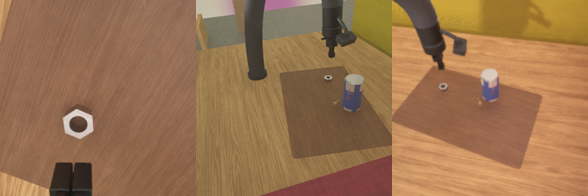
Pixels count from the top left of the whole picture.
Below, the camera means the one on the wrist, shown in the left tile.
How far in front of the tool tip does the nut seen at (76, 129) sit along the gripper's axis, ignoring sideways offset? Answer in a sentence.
Projected onto the approach axis, the distance from the fingertips to the nut seen at (76, 129) comes to 11.3 centimetres.
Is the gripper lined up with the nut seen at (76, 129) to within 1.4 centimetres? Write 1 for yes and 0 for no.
0
